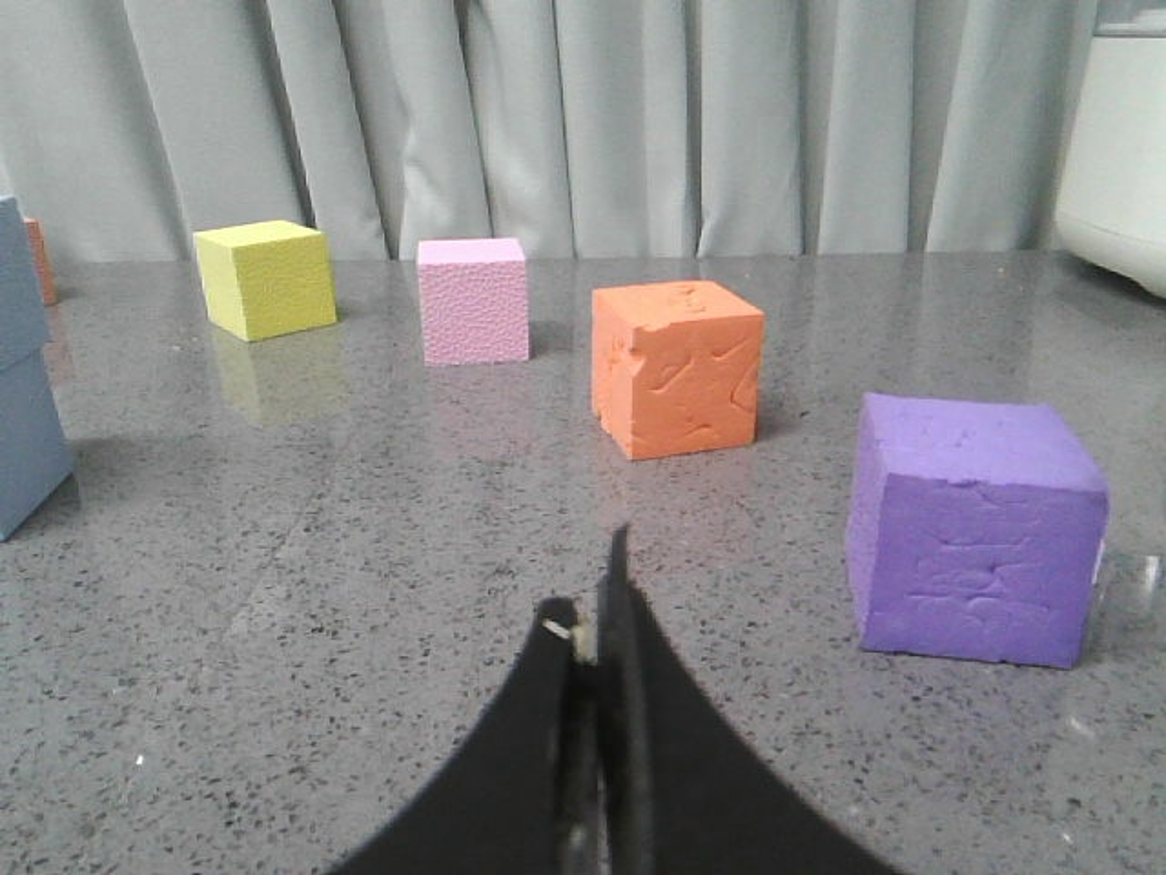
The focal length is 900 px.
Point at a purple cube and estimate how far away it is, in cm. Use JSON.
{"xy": [975, 524], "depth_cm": 24.7}
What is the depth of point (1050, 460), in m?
0.25
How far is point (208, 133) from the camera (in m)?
0.72
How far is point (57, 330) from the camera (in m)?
0.59
